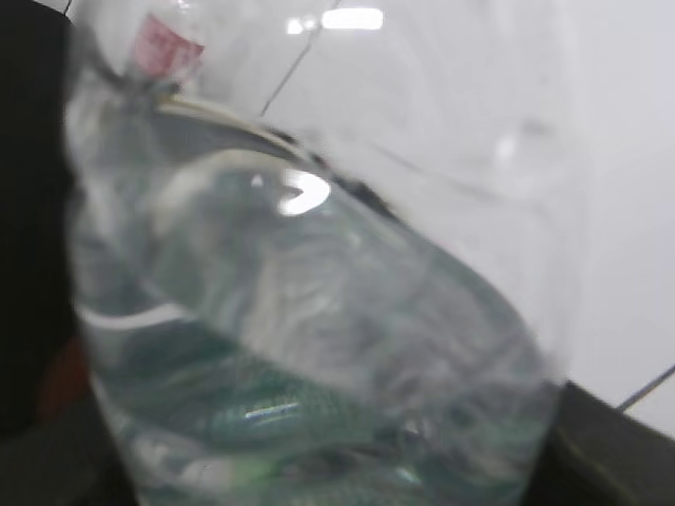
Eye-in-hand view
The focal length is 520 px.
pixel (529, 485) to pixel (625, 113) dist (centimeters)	33
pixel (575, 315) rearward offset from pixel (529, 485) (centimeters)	28
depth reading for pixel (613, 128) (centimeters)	34
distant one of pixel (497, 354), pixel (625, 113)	pixel (625, 113)
